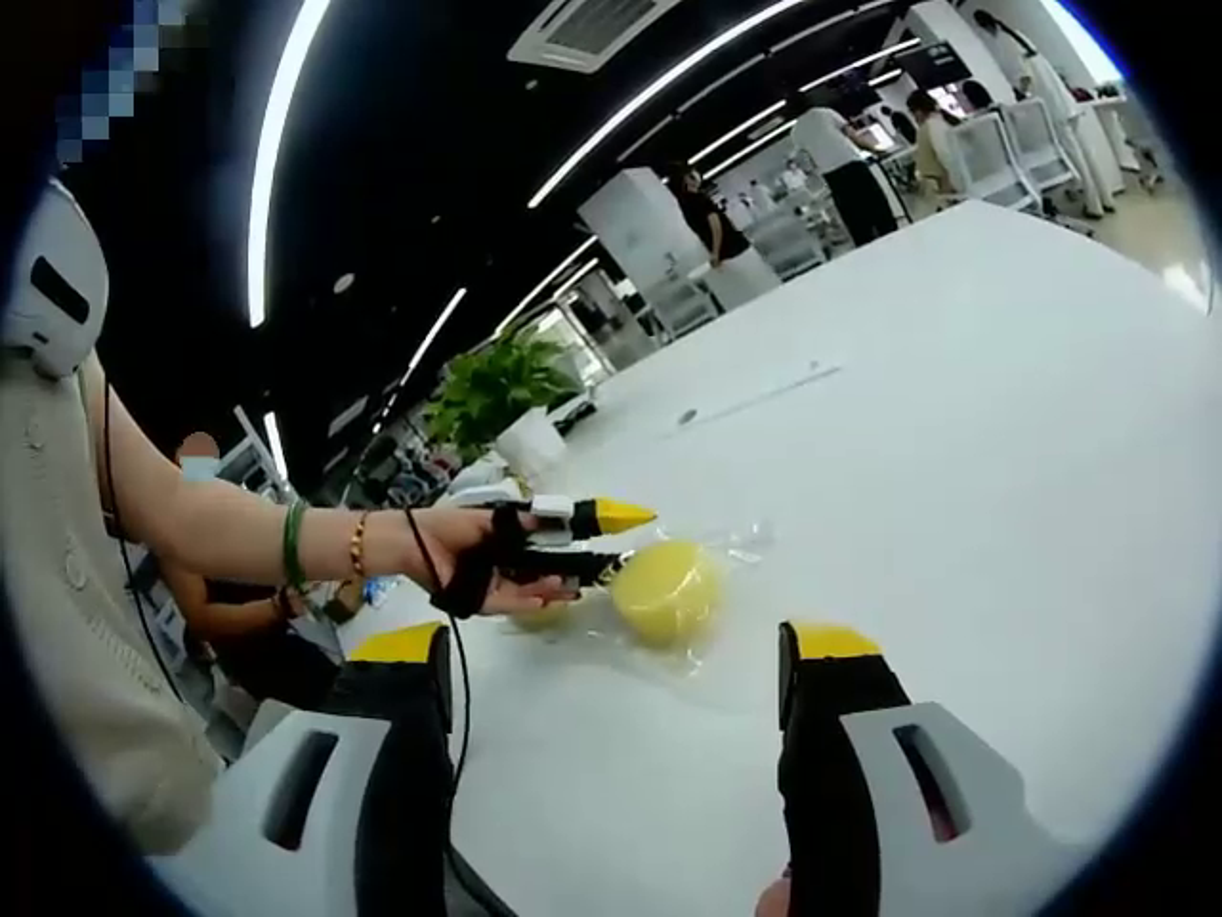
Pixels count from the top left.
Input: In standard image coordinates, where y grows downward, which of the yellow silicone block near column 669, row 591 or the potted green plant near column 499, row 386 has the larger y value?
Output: the yellow silicone block
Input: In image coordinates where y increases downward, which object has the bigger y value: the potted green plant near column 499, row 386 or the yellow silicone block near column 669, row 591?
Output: the yellow silicone block
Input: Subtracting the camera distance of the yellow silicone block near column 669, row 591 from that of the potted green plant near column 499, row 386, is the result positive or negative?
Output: positive
